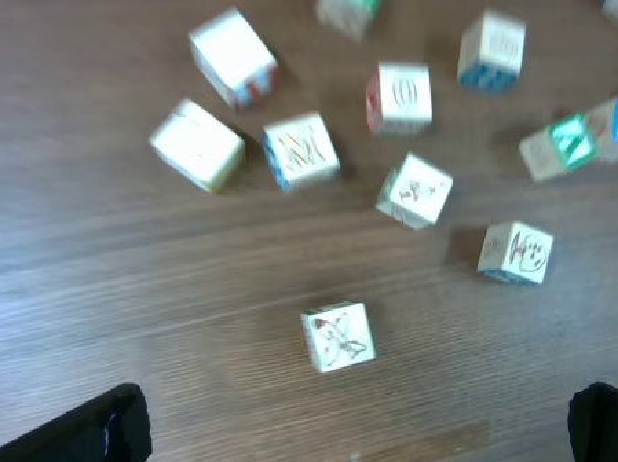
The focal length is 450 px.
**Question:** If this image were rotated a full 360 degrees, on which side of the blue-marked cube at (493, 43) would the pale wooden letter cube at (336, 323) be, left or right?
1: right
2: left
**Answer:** 2

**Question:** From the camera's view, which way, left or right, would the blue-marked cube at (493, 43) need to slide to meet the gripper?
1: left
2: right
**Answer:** 1

